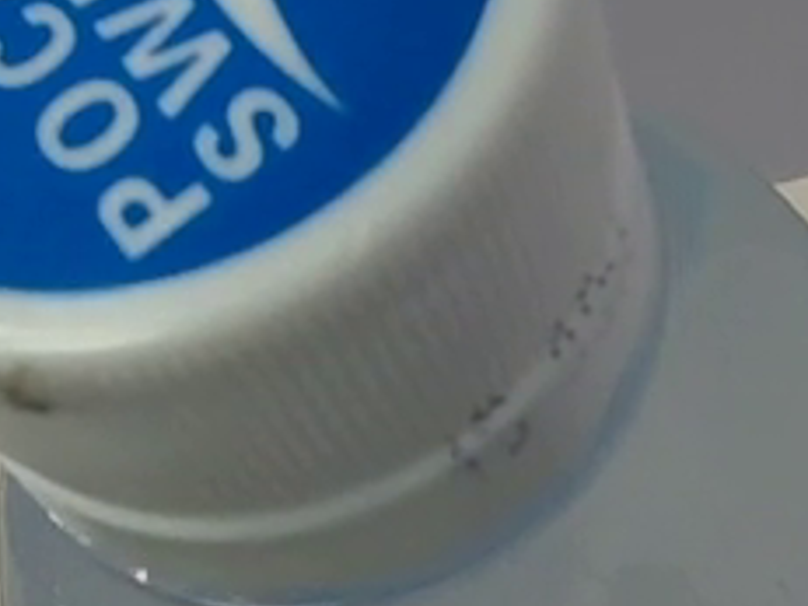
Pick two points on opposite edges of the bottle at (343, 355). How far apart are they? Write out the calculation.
Real size ≈ 5.5 cm
Opposite edges: (0, 543), (700, 161)
Apparent size = √((700 − 0)² + (543 − 161)²) = 797 px
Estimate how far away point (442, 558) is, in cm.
7.8
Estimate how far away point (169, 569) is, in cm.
7.5
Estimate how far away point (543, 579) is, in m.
0.083
